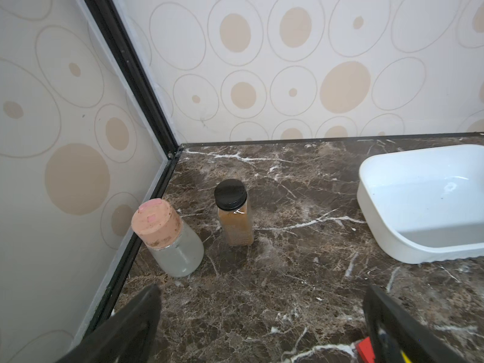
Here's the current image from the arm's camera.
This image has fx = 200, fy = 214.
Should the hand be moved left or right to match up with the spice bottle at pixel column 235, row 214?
Left, as far as I can tell.
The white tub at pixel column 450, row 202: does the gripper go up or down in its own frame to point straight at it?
To aim directly at the white tub at pixel column 450, row 202, the end effector must shift, in its own frame, down.
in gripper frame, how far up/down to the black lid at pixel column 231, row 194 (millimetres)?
In the gripper frame, the vertical correction needed to align with the black lid at pixel column 231, row 194 is 46 millimetres down.
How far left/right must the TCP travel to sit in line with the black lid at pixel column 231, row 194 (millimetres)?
Best guess: 40 millimetres to the left.
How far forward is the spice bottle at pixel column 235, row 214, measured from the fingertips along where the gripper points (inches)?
6.2 inches more.
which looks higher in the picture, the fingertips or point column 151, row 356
In the picture, the fingertips appear higher than point column 151, row 356.
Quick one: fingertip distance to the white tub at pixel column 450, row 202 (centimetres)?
40.8 centimetres away.
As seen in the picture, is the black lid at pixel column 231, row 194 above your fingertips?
Yes.
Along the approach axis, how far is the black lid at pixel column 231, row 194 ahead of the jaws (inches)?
6.5 inches ahead.
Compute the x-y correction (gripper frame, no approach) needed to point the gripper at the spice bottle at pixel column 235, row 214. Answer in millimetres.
It's 36 millimetres to the left and 71 millimetres down in the gripper's frame.
